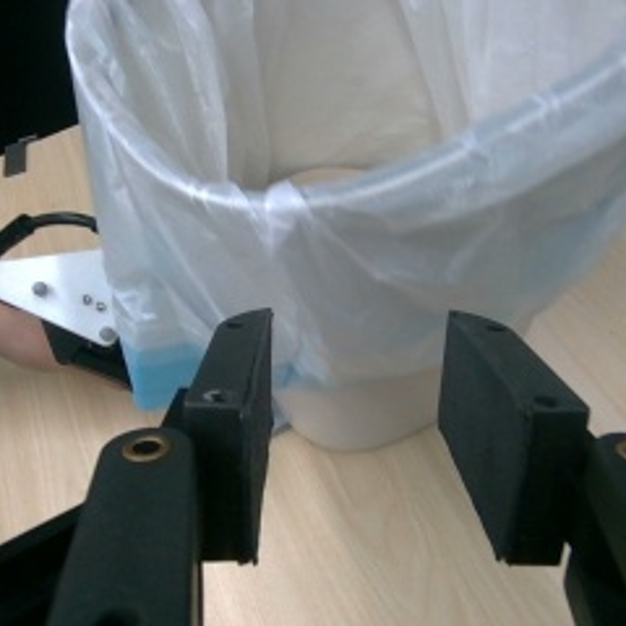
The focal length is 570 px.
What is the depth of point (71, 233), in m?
0.491
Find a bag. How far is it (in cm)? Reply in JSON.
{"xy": [361, 241], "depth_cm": 15.4}
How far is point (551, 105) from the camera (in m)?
0.152
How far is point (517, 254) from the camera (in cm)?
17.7
